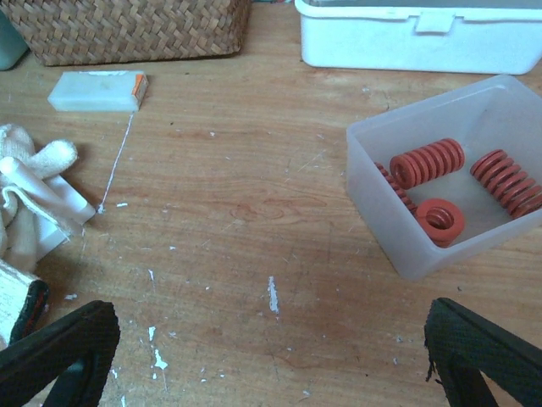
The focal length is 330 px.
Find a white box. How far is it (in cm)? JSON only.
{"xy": [460, 36], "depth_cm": 32.3}
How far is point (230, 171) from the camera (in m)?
0.31
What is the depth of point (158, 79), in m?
0.39
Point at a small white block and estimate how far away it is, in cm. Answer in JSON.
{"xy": [95, 91], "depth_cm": 35.4}
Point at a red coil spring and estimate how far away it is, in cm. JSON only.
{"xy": [517, 191], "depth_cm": 24.9}
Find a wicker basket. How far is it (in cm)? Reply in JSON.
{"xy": [64, 31], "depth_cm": 36.7}
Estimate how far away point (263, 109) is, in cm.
35.0
